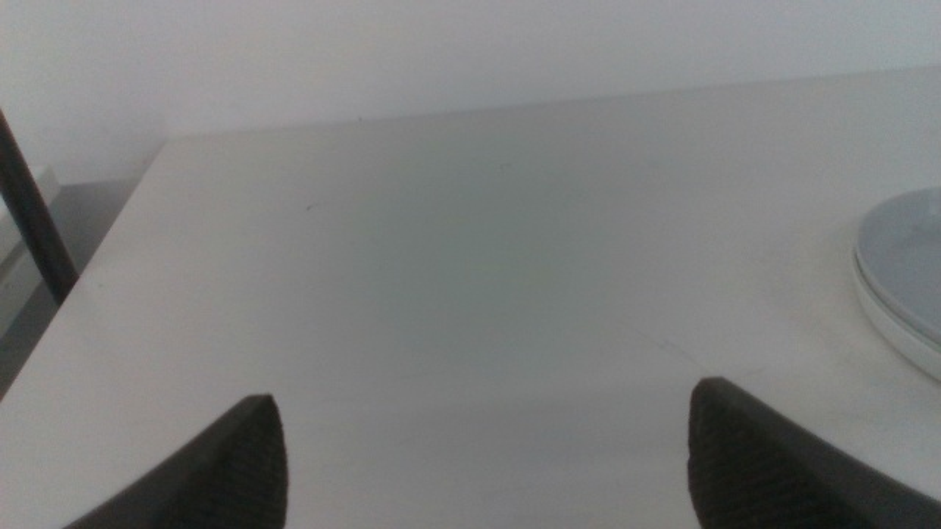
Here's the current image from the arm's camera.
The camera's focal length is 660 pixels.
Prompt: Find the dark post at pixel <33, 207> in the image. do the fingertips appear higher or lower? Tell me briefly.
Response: In the image, the fingertips appear lower than the dark post at pixel <33, 207>.

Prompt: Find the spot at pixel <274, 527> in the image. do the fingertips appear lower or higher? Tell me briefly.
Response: In the image, the fingertips appear higher than the spot at pixel <274, 527>.

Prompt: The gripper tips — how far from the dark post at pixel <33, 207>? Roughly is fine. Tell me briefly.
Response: About 40 centimeters straight-line.

